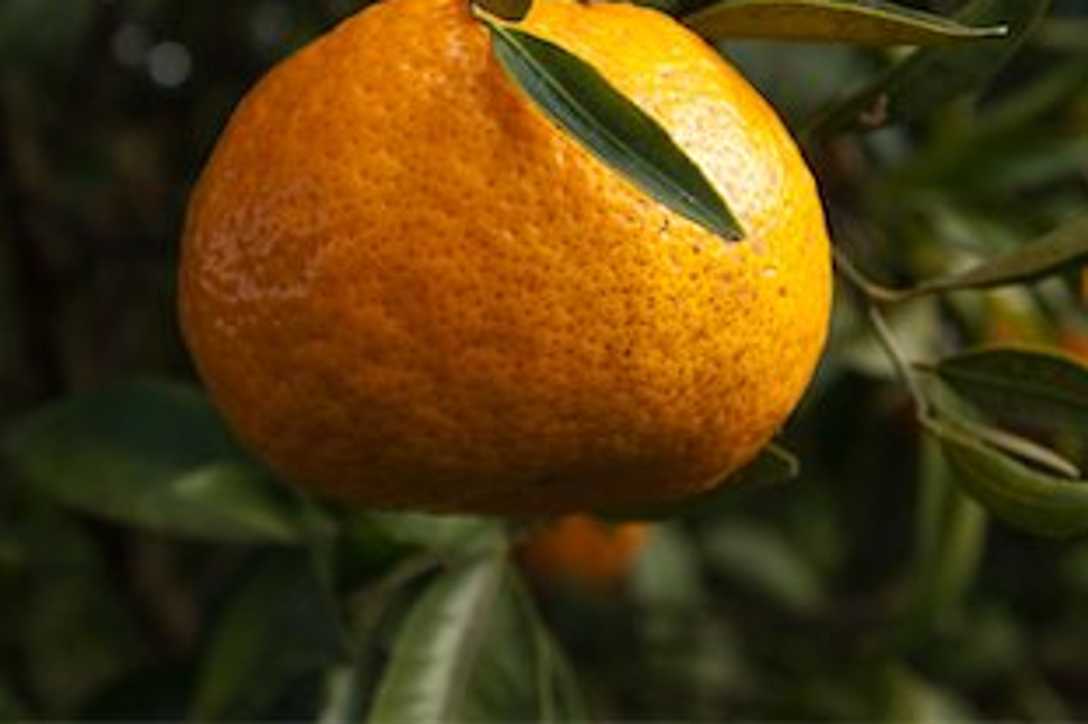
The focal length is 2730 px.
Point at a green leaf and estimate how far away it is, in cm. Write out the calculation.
Pixel: (830, 22)
Edges: (683, 19), (1002, 29)
Apparent span = sqrt((1002 - 683)^2 + (29 - 19)^2) = 319 px
Actual span ≈ 3.5 cm
Depth = focal length * actual span / apparent span = 2730 * 3.5 / 319 = 30.0 cm
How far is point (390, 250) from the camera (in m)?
0.290
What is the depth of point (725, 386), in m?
0.298
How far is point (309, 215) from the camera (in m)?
0.293
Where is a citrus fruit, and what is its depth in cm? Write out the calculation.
Pixel: (495, 267)
Edges: (187, 246), (823, 295)
Apparent span = sqrt((823 - 187)^2 + (295 - 246)^2) = 638 px
Actual span ≈ 6.9 cm
Depth = focal length * actual span / apparent span = 2730 * 6.9 / 638 = 29.5 cm
